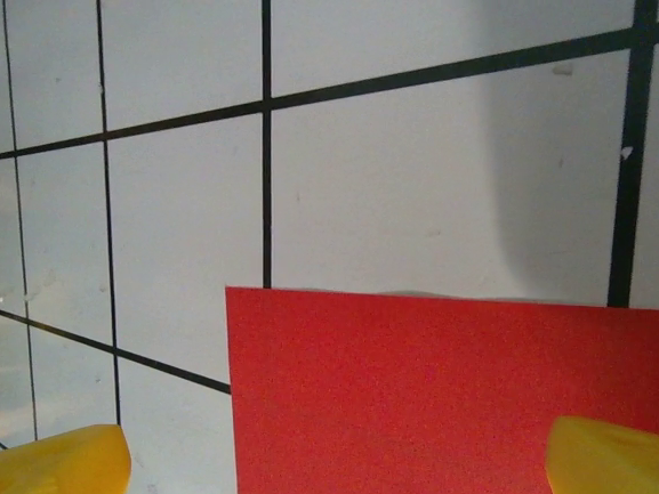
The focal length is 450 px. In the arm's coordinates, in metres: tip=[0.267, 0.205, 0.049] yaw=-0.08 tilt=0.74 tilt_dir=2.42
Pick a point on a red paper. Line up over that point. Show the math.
Red paper: pixel (394, 416)
Where the gripper would land: (415, 397)
Gap right in the image ~ -0.007 m
Gap up in the image ~ -0.008 m
Image right, in the arm's axes = (cos(yaw), sin(yaw)) = (cos(-0.08), sin(-0.08)) = (0.997, -0.080)
Image up, in the arm's axes = (-sin(yaw), cos(yaw)) = (0.080, 0.997)
Move = gap right * image right + gap up * image up = -0.007 * (0.997, -0.080) + (-0.008) * (0.080, 0.997) = (-0.008, -0.007) m
Target = tip + move = (0.267, 0.205) + (-0.008, -0.007) = (0.259, 0.198) m
Distance to move = sqrt((-0.008)**2 + (-0.007)**2) = 0.011 m
Lined up already (within 0.02 m)? 0.011 < 0.02, so yes
